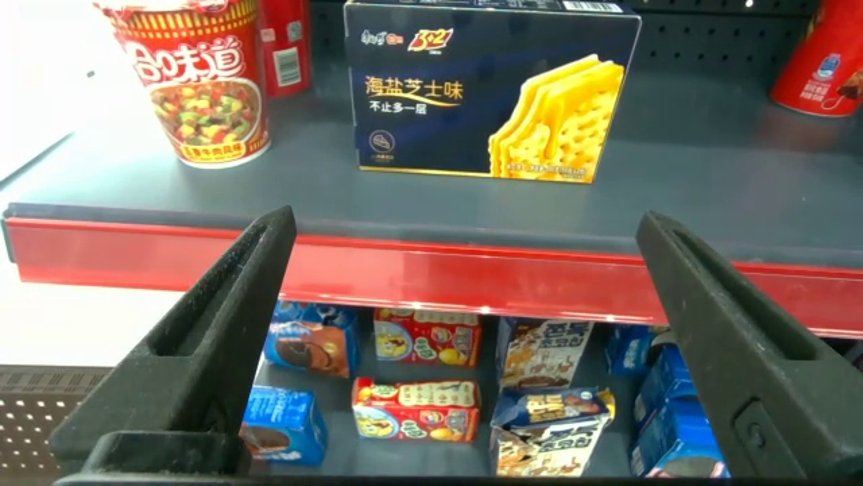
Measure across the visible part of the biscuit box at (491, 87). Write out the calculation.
Physical span: about 15.1 cm
Edges: (350, 81), (620, 93)
Apparent span = sqrt((620 - 350)^2 + (93 - 81)^2) = 270 px
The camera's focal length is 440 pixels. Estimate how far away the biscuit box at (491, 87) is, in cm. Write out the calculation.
Depth = focal length * physical span / apparent span = 440 * 15.1 / 270 = 24.6 cm
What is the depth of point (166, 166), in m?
0.287
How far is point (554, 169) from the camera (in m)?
0.271
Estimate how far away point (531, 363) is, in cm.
55.9
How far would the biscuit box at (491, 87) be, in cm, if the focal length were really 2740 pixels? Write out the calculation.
Depth = focal length * physical span / apparent span = 2740 * 15.1 / 270 = 153.2 cm
